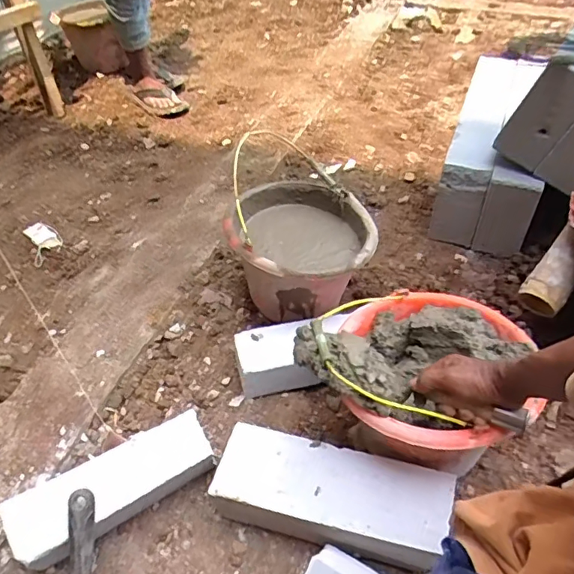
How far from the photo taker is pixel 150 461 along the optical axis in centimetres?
74.7

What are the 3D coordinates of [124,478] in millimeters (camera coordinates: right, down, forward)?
(-235, 276, 728)

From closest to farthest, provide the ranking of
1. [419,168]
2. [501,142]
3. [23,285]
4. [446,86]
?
[501,142] < [23,285] < [419,168] < [446,86]

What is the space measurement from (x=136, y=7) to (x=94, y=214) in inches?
32.07

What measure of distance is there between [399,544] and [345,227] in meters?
0.610

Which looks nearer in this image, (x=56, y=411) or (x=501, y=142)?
(x=56, y=411)

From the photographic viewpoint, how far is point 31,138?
66.04 inches

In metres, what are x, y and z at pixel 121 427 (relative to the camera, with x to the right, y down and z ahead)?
(-0.295, 0.251, 0.903)

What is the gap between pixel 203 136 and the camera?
68.59 inches

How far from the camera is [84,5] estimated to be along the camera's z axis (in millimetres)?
2085

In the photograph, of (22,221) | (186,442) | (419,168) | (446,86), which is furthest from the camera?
(446,86)

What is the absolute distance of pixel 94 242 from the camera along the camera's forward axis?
1289mm

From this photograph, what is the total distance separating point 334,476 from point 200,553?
0.234m

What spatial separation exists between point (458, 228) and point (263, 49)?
164.7 cm

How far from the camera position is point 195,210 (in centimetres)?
133.4

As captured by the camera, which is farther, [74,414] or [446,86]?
[446,86]

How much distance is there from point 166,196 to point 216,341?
55.6cm

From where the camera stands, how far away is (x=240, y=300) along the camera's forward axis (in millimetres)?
1103

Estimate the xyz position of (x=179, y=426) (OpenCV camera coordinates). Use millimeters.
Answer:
(-164, 212, 772)

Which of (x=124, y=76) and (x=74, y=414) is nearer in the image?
(x=74, y=414)

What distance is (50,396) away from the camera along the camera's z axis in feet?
3.006

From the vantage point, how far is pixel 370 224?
3.286 ft

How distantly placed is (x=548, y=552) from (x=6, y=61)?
2.747 meters
